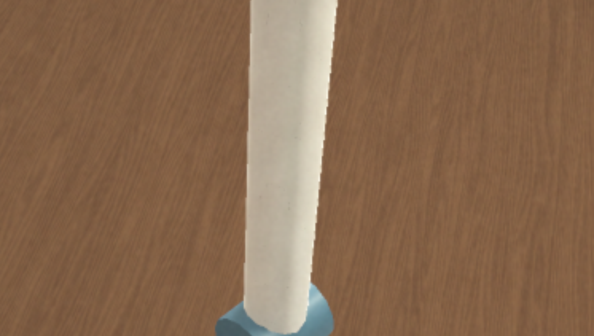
Relative to the camera, the spot at x=89, y=86 sits at a depth of 237 cm.
The camera sees the spot at x=239, y=163 at a depth of 226 cm.
Between the spot at x=239, y=163 and the spot at x=293, y=289, the distance is 157 cm.
In the depth comparison of the spot at x=142, y=120 and the spot at x=263, y=139, the closer one is the spot at x=263, y=139.
Between the spot at x=139, y=230 and the spot at x=293, y=289, the greater distance from the camera belongs to the spot at x=139, y=230.
